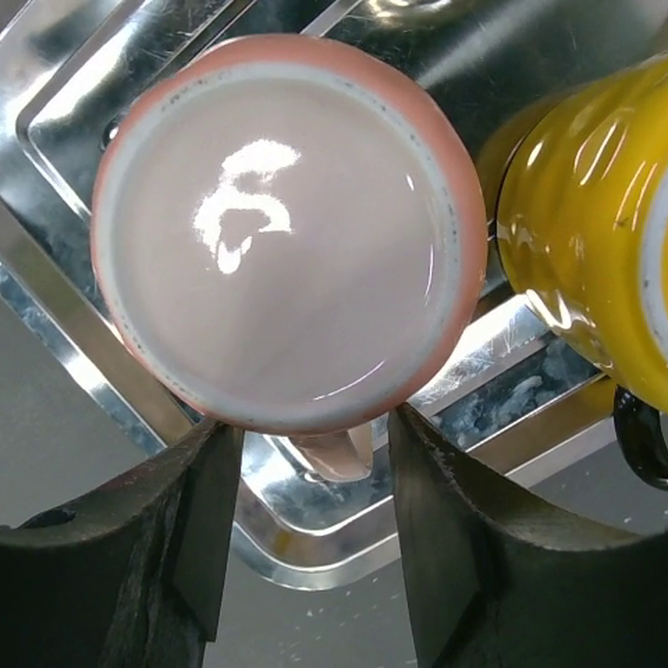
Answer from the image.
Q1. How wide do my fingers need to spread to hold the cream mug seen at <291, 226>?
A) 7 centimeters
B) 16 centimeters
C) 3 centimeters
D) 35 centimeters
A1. A

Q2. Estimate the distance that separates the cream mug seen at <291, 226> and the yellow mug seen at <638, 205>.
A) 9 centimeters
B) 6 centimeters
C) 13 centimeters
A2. B

